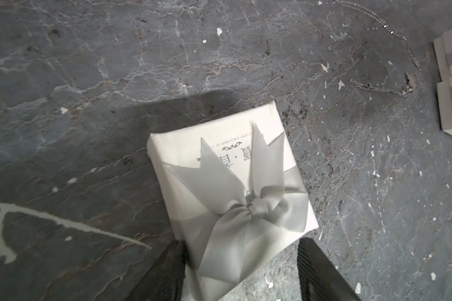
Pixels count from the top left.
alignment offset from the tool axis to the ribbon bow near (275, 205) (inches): right by 0.7 and up by 0.4
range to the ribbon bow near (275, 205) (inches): 4.2
